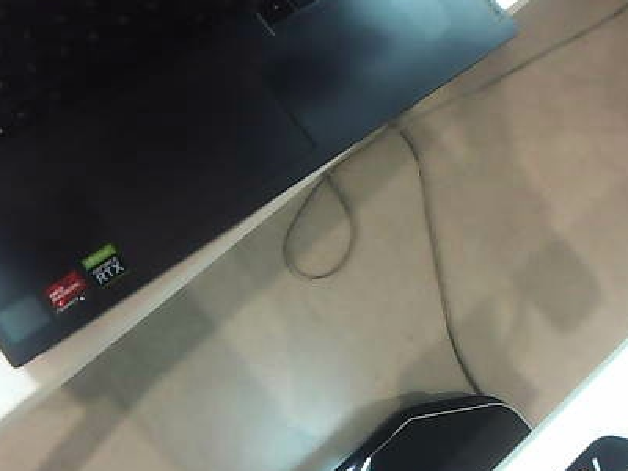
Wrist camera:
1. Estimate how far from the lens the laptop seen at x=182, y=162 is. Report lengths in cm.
40.0
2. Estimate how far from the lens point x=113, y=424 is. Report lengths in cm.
109.8
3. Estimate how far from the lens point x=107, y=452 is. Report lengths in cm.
108.5
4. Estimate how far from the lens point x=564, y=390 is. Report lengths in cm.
119.8
